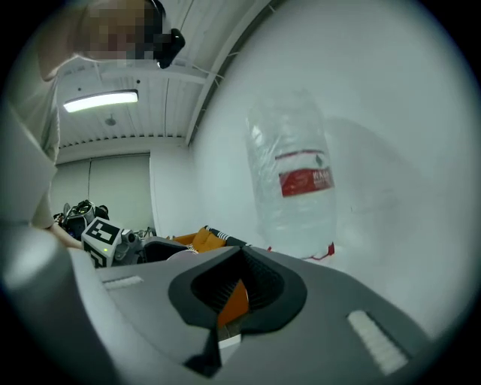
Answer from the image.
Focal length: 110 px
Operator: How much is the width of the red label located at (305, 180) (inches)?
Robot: Best guess: 2 inches.
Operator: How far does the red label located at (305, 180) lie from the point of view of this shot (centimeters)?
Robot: About 23 centimeters.
